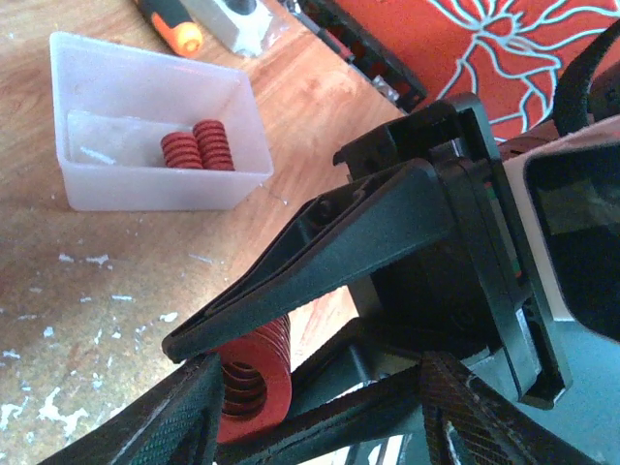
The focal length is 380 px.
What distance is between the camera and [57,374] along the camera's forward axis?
232 millimetres

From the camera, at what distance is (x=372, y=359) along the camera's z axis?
0.425ft

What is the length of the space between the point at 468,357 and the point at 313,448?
0.046 meters

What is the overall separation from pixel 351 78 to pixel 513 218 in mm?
496

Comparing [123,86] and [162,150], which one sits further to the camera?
[162,150]

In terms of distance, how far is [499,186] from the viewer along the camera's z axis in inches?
4.22

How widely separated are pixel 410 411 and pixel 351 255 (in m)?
0.043

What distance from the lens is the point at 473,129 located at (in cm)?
10.7

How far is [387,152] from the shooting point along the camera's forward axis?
119 mm

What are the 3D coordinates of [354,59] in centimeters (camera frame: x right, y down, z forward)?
(5.9, -28.0, 59.3)

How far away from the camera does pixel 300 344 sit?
0.329 meters

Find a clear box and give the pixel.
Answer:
(97, 184)

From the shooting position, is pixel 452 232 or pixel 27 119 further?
pixel 27 119

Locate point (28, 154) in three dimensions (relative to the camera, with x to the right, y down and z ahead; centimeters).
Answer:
(-21.4, -6.1, 27.7)

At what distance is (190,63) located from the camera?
1.016 ft

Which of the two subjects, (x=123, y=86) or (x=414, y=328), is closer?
(x=414, y=328)

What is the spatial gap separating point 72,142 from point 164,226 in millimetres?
96

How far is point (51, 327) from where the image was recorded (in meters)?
0.241
